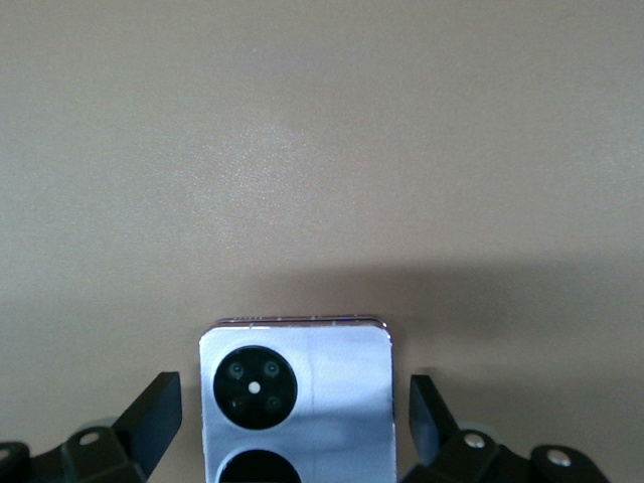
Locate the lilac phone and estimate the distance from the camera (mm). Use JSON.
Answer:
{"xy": [296, 403], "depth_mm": 147}

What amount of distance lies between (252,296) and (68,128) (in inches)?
4.34

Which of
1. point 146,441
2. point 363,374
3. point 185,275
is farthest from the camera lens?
point 185,275

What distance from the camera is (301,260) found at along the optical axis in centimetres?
16.3

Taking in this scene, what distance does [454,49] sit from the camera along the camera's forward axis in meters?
0.158

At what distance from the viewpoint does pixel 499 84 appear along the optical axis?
0.513 feet

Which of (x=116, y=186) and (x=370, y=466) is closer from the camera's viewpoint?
(x=370, y=466)

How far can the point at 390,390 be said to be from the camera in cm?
14.5

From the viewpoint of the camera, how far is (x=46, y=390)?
17.3cm

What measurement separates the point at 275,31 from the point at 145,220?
9.8 centimetres

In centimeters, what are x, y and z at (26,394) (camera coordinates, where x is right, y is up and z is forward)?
(-13.4, -6.8, 17.3)

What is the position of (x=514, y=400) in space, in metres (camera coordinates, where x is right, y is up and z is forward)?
(0.077, -0.064, 0.157)

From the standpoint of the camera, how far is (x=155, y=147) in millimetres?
167

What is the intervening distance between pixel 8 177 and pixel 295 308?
0.141 m

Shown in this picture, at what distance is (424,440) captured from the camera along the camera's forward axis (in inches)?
5.00

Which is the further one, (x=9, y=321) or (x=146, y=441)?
(x=9, y=321)

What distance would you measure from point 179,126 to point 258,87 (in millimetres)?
38

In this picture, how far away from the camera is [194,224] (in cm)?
16.6
